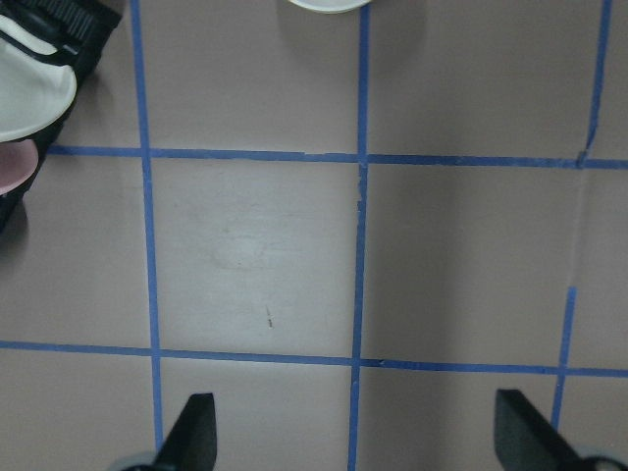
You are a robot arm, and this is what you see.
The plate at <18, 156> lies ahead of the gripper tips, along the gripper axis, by 30 centimeters.
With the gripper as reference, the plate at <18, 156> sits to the left.
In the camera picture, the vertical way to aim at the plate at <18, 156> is up.
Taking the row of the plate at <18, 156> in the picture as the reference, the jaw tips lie below it.
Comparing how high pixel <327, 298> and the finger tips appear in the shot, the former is higher.
